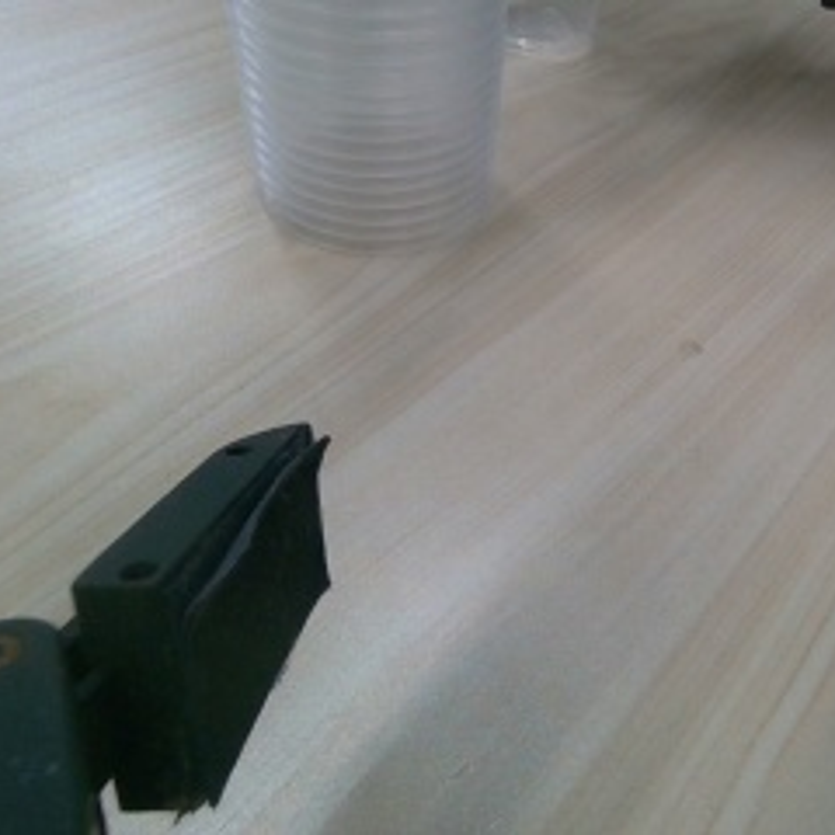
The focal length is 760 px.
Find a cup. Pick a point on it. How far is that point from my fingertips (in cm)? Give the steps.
Where the fingertips would meet: pixel (601, 461), depth ≈ 11.2 cm
Cup: pixel (370, 74), depth ≈ 17.1 cm
Forward = object depth - fingertip depth = 17.1 - 11.2 = 5.9 cm
Right of the fingertips ≈ -4.7 cm
Down from the fingertips ≈ -8.4 cm
Straight-line distance = √(forward² + right² + down²) = √(5.9² + (-4.7)² + (-8.4)²) = 11.3 cm
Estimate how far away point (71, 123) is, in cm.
23.5
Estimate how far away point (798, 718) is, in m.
0.145
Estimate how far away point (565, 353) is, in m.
0.198
